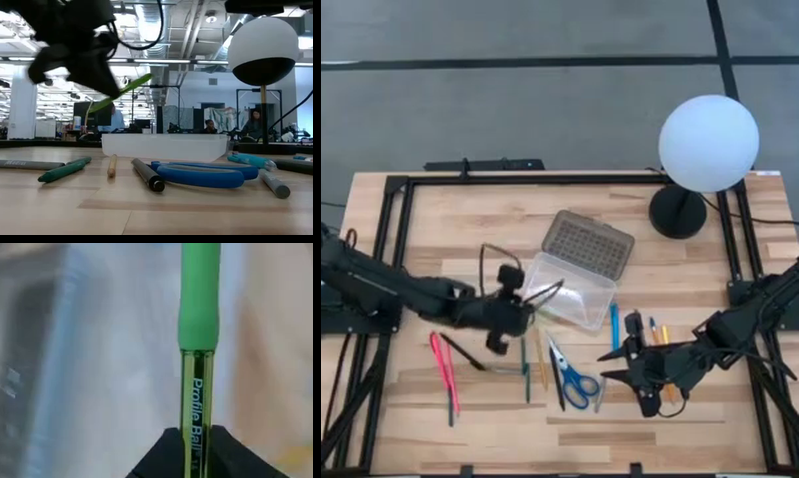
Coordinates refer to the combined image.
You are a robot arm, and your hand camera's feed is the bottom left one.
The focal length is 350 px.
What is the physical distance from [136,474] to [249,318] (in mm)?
165

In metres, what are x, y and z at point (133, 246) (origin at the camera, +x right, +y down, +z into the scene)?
(-0.017, -0.085, 0.272)

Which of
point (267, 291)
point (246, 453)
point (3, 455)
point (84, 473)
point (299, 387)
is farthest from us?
point (3, 455)

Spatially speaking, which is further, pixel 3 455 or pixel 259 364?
pixel 3 455

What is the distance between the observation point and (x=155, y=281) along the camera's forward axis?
0.869 ft

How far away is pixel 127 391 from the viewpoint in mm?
250

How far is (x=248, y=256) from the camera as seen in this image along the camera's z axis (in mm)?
232

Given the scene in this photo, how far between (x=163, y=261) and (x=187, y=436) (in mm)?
193

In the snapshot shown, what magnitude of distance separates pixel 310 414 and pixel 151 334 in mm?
120

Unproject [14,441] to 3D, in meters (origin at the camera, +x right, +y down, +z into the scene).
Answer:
(-0.124, 0.071, 0.306)

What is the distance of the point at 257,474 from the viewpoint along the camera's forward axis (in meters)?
0.072

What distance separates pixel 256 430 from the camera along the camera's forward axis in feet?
0.646

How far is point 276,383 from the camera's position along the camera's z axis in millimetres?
198

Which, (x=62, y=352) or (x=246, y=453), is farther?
(x=62, y=352)

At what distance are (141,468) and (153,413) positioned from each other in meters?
0.158

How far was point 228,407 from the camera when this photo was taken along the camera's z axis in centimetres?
20.9

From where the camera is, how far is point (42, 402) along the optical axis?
0.796 ft

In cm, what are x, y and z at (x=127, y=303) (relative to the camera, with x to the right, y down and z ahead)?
(-2.2, -4.3, 27.4)

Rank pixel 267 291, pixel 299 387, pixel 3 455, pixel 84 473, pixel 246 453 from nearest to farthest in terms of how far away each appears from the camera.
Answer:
1. pixel 246 453
2. pixel 299 387
3. pixel 267 291
4. pixel 84 473
5. pixel 3 455

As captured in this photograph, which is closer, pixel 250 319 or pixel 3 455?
pixel 250 319

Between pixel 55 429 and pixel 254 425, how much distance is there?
13.4cm

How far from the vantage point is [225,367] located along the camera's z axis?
0.711ft

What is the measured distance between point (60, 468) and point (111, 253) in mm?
166
